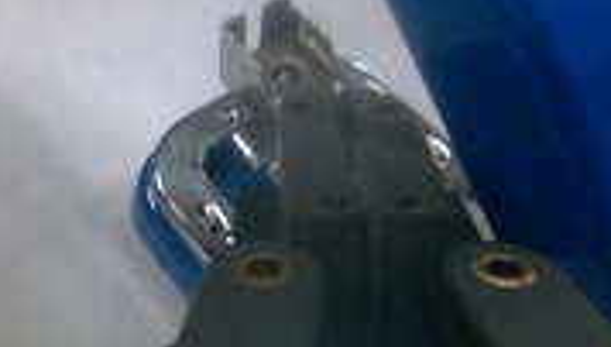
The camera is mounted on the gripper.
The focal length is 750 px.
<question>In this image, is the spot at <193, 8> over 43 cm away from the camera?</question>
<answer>no</answer>
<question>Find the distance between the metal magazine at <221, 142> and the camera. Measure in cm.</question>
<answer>about 14 cm</answer>
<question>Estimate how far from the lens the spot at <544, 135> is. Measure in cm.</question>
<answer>about 9 cm</answer>
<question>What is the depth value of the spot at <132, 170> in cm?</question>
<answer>about 16 cm</answer>
